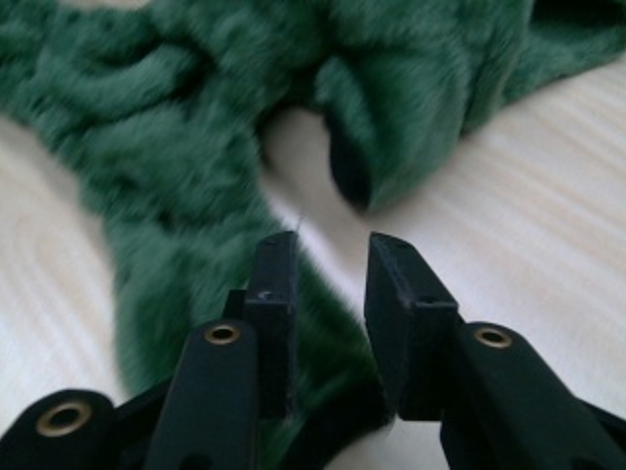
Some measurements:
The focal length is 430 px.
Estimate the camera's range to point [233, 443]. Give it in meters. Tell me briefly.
The z-distance from the camera to point [233, 443] is 0.047 meters.
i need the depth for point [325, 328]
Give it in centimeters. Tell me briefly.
The estimated depth of point [325, 328] from the camera is 10.0 centimeters.
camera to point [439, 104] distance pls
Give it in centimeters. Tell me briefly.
From the lens, point [439, 104] is about 13.6 centimeters away.
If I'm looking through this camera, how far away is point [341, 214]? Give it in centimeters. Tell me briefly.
In camera coordinates, point [341, 214] has a depth of 16.0 centimeters.
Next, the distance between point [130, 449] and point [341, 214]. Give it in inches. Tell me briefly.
Taking depth into account, point [130, 449] and point [341, 214] are 4.5 inches apart.
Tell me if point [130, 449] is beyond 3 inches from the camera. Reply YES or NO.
NO
